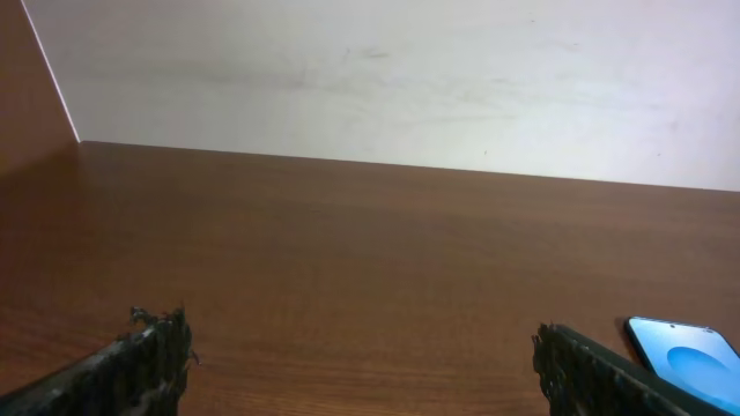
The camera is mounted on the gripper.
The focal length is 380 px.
Estimate how far from the lens the phone @ (685, 351) is. Report lengths in m. A rough figure will do.
The depth is 0.31 metres.

do i go right to grab the phone @ (685, 351)?
Yes

